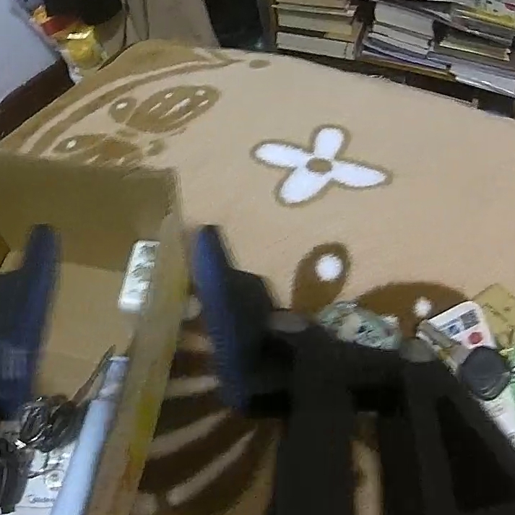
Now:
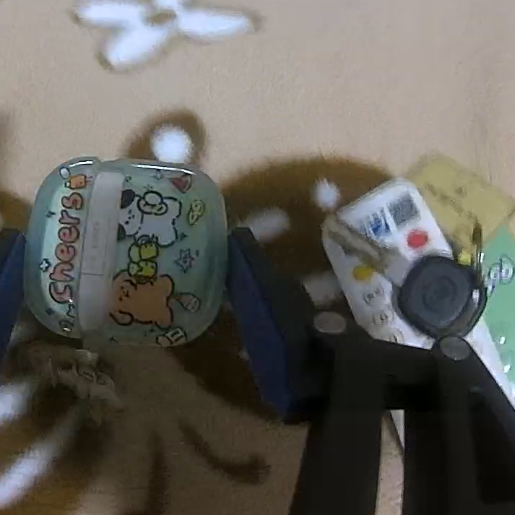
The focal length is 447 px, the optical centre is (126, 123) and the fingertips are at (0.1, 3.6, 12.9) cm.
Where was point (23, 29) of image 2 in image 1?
[214, 160]
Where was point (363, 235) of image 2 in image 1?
[443, 333]
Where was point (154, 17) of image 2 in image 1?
[315, 165]
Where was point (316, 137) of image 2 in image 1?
[422, 268]
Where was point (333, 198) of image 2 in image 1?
[427, 309]
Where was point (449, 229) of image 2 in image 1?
[496, 332]
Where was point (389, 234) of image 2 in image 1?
[458, 333]
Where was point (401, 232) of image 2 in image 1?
[466, 332]
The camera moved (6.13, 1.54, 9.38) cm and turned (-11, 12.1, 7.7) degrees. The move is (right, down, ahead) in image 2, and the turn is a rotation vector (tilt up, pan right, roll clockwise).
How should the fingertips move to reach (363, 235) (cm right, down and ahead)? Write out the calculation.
Same point in image 1: (443, 333)
Lens distortion: too large to triangulate
Depth by eye ≈ 14.1 cm
Right of the camera ≈ 8.6 cm
Down from the camera ≈ 4.0 cm
From the fingertips = (right, down, depth) - fingertips = (8.6, 4.0, 14.1) - (0.1, 3.6, 12.9) = (8.5, 0.4, 1.2) cm
Would closing now pinch that exact spot? no
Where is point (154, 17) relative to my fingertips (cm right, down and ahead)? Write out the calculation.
Same point in image 1: (315, 165)
Lens distortion: too large to triangulate
Depth by eye ≈ 26.6 cm
Right of the camera = (x - centre x) × depth / focal length = (154 - 126) × 26.6 / 447 = 1.7 cm
Down from the camera = (y - centre y) × depth / focal length = (17 - 123) × 26.6 / 447 = -6.3 cm
From the fingertips = (right, down, depth) - fingertips = (1.7, -6.3, 26.6) - (0.1, 3.6, 12.9) = (1.6, -9.9, 13.7) cm
Would closing now pinch that exact spot? no
